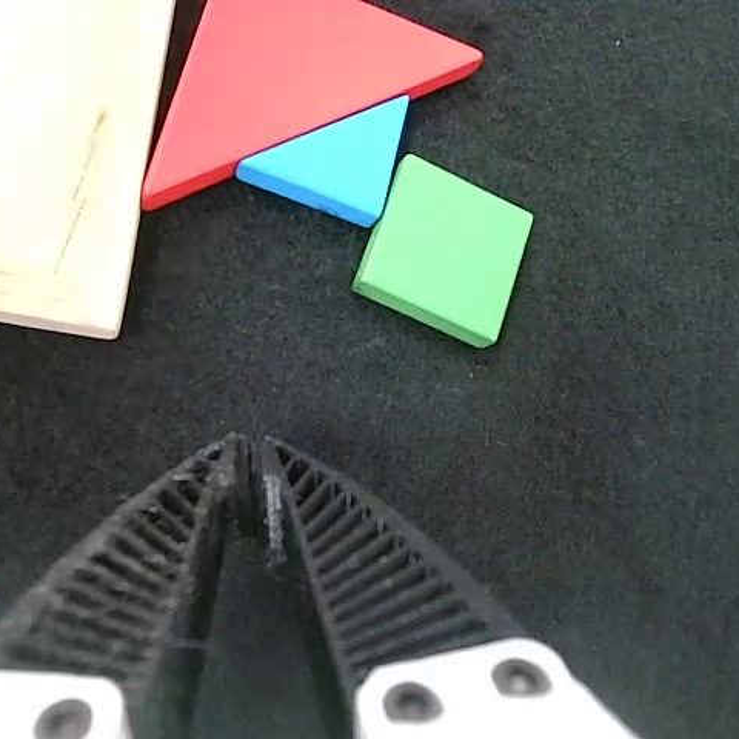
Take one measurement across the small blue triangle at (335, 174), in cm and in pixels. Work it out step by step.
Actual size ≈ 2.4 cm
Opposite edges: (318, 130), (356, 224)
Apparent size = sqrt((356 - 318)^2 + (224 - 130)^2) = 101 px
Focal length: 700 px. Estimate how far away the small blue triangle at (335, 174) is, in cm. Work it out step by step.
Distance = focal length * actual size / apparent size = 700 * 2.4 / 101 = 16.6 cm
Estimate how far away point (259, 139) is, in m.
0.16
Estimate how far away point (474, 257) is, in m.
0.17
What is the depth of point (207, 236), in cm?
15.7
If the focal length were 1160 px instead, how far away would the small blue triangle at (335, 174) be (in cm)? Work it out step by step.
Distance = focal length * actual size / apparent size = 1160 * 2.4 / 101 = 27.6 cm
